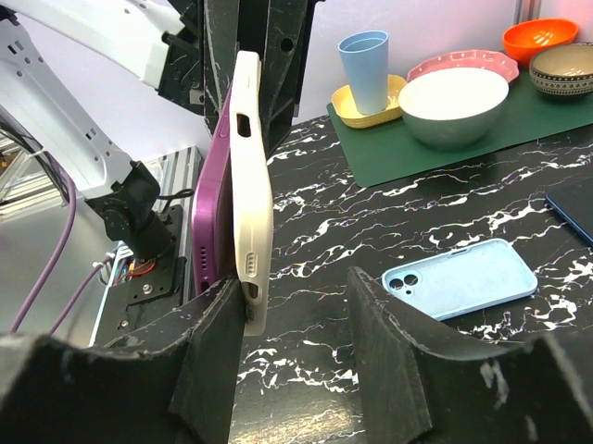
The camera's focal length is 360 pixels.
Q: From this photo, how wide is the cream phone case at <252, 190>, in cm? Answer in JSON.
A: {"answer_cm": 1.1}
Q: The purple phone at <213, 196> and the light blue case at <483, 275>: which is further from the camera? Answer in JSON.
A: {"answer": "light blue case"}
